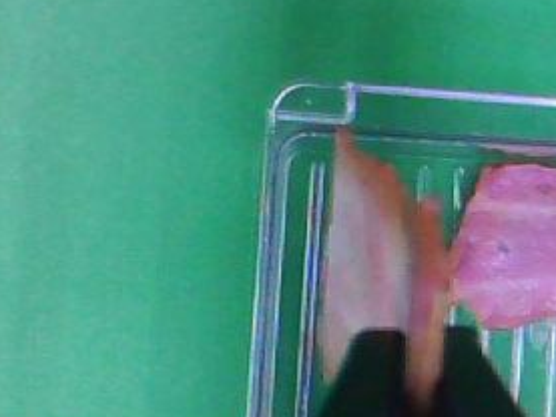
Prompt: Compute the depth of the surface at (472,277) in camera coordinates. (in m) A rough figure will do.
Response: 0.29 m

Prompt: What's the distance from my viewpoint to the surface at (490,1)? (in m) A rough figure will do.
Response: 0.30 m

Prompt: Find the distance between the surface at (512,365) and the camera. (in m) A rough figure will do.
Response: 0.31 m

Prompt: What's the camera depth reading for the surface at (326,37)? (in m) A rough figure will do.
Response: 0.29 m

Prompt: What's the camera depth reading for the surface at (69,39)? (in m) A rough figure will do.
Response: 0.29 m

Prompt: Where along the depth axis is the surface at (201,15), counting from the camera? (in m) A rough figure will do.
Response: 0.29 m

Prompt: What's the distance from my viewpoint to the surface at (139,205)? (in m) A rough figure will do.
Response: 0.29 m

